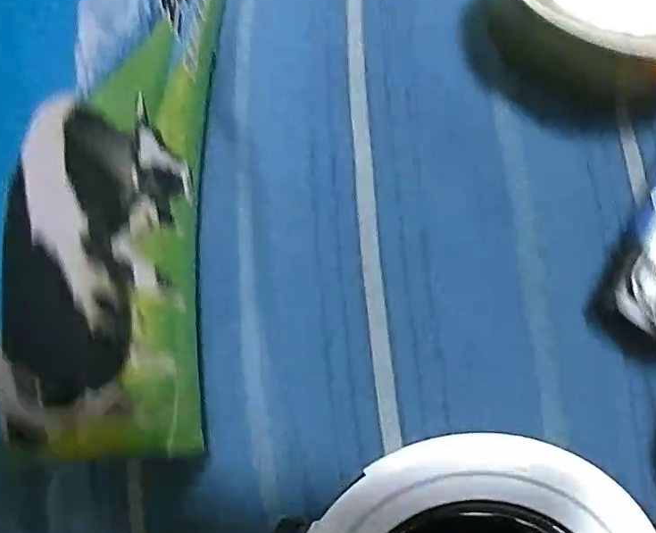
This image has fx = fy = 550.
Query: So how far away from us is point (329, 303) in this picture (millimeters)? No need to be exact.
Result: 159
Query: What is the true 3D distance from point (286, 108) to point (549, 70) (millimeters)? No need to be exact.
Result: 87
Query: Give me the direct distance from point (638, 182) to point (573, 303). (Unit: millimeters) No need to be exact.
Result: 46
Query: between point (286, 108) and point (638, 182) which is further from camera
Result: point (286, 108)
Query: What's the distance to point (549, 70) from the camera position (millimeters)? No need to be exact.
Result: 162
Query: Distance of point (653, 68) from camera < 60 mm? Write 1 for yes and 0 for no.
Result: 0
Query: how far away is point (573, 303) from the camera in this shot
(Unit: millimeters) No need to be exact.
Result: 143
